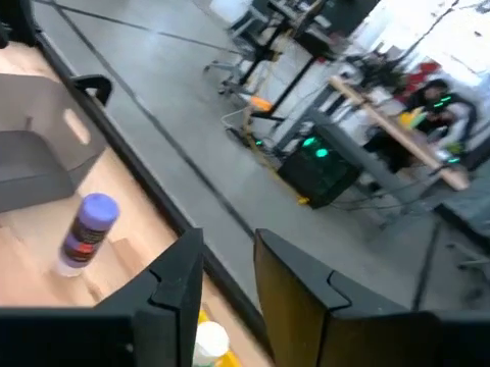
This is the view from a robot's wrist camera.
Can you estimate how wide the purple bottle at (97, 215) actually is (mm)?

around 30 millimeters

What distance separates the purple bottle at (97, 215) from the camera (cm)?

around 28.2 centimeters

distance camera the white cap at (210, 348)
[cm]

around 24.8 centimeters

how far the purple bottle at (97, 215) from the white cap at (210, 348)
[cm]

around 13.9 centimeters

